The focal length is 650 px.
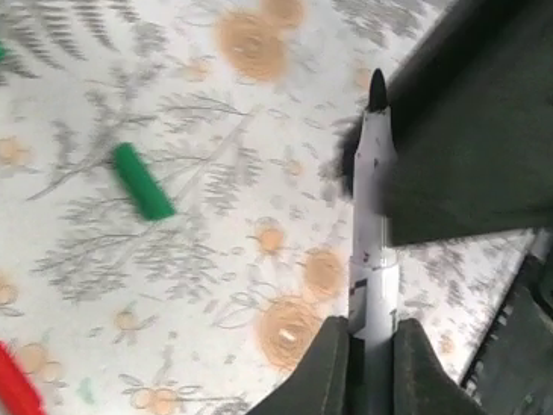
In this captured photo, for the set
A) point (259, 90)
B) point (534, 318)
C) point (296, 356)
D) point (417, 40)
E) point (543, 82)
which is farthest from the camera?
point (417, 40)

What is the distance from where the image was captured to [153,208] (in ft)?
1.091

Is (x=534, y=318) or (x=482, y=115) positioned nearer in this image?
(x=482, y=115)

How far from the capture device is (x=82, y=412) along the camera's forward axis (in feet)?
0.971

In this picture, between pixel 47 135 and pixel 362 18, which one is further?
pixel 362 18

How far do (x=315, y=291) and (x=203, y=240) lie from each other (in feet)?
0.231

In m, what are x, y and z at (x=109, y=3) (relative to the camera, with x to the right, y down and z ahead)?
(-0.085, -0.106, 0.366)

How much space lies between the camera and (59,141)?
0.330 metres

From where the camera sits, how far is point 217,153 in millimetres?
368

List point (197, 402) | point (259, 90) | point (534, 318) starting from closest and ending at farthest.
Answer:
1. point (197, 402)
2. point (259, 90)
3. point (534, 318)

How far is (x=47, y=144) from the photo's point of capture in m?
0.327

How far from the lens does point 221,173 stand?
0.366 metres

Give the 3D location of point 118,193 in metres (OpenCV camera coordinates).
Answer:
(-0.075, -0.006, 0.335)

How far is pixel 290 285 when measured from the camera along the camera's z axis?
1.192ft

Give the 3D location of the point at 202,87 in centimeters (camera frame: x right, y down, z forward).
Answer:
(-3.9, -6.6, 37.7)

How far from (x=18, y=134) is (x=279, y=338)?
16.0 centimetres

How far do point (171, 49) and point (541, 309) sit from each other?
1.004ft

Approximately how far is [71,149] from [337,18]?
20.3 cm

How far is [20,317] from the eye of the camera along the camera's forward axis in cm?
29.8

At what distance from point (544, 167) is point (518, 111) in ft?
0.040

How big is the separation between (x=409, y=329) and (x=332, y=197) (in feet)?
0.893

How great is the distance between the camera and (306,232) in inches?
14.97

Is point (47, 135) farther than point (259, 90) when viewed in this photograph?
No
